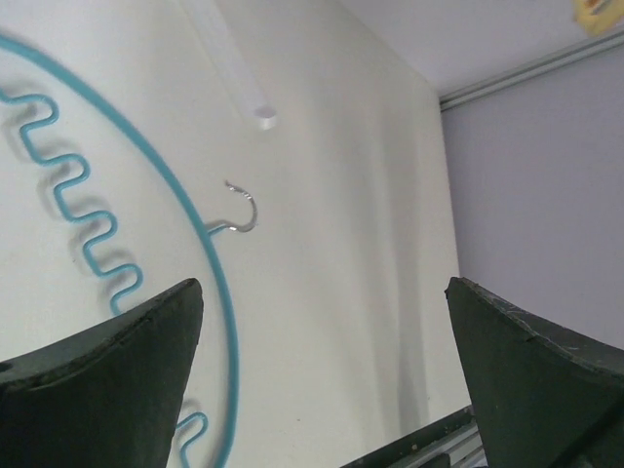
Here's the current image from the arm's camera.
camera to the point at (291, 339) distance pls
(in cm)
Roughly 48.7 centimeters from the viewpoint.
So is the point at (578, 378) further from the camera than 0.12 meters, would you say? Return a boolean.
false
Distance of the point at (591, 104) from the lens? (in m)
I'd say 0.808 meters.
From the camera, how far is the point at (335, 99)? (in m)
Estimated at 0.645 meters.
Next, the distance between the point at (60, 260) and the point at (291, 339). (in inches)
They're about 10.0 inches apart.
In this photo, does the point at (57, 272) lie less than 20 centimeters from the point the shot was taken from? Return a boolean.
false
